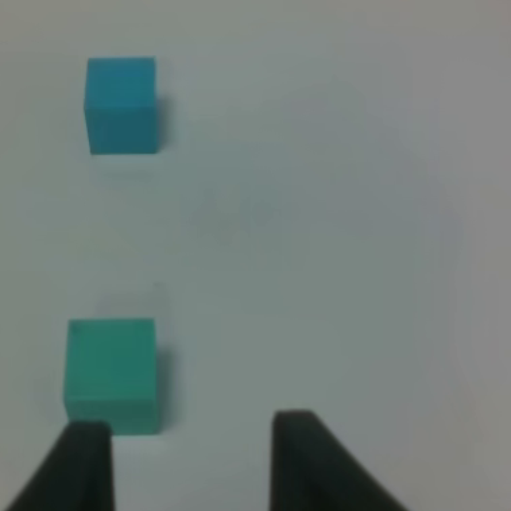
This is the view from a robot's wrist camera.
Q1. Using the usual image convention with the origin at the top-left corner, which has a greater row index: the blue cube located at <123, 105> or the teal-green cube located at <111, 375>?
A1. The teal-green cube.

Q2. Is the teal-green cube located at <111, 375> less or more of a hazard to an arm working on the left side of the view than to one on the right?
A2. More.

